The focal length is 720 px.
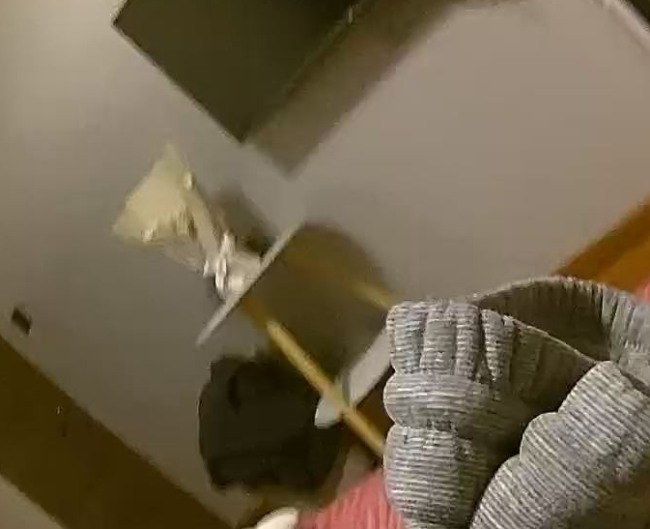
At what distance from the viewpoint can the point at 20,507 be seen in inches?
122.48

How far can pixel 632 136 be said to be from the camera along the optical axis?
1.889 m

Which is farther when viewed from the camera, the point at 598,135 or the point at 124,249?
the point at 124,249

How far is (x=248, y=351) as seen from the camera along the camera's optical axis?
8.729ft

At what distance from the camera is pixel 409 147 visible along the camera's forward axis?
7.097 ft

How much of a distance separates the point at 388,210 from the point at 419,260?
19.4 cm

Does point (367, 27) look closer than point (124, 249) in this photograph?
Yes

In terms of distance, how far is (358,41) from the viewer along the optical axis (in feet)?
6.762

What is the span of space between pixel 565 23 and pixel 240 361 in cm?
152.3

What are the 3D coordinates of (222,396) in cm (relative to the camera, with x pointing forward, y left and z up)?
(242.5, 35.8, -43.6)

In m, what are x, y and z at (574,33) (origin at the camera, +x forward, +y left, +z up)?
(1.835, -0.649, 0.661)

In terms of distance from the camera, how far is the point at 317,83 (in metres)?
2.164

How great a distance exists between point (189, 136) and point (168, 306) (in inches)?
26.89

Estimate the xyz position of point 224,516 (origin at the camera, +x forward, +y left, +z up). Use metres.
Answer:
(3.145, 0.493, -1.128)

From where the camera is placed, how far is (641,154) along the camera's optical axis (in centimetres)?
189.5

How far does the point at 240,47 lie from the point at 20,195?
1.186 metres

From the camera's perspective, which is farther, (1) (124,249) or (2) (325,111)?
(1) (124,249)

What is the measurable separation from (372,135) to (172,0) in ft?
2.505

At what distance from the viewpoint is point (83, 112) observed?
7.969 feet

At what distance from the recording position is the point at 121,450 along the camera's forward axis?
10.714 ft

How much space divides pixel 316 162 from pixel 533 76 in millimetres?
729
